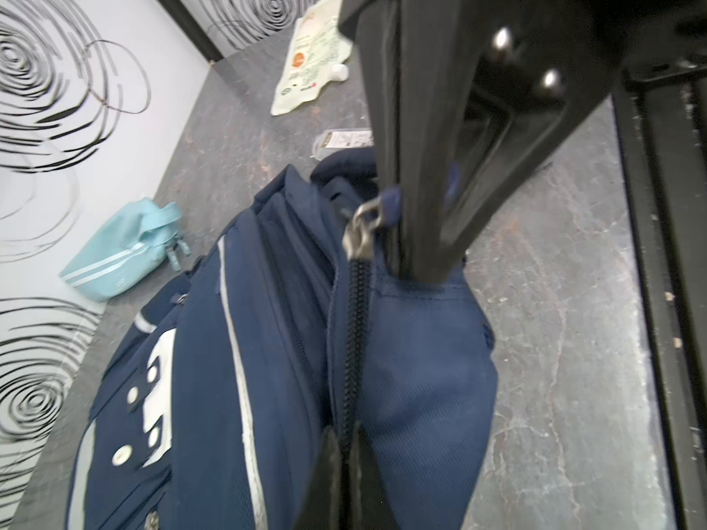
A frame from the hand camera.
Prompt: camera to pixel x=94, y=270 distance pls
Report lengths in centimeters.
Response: 46.9 cm

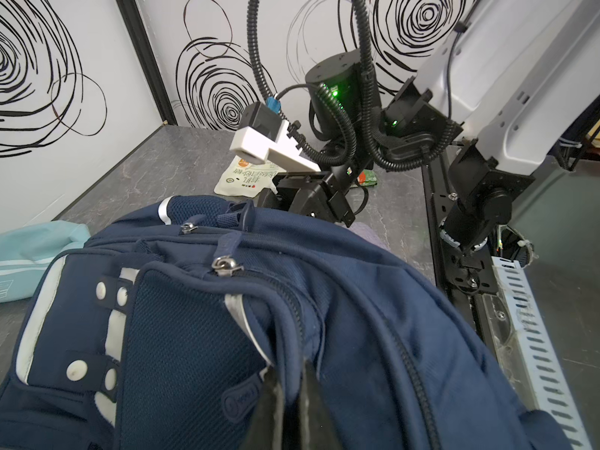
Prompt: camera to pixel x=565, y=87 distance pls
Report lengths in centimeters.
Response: 24.7 cm

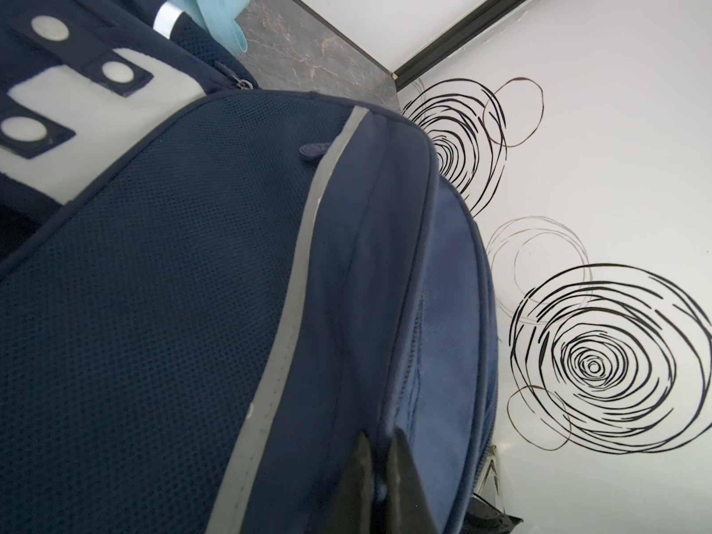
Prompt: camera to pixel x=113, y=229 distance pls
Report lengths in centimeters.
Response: 13.4 cm

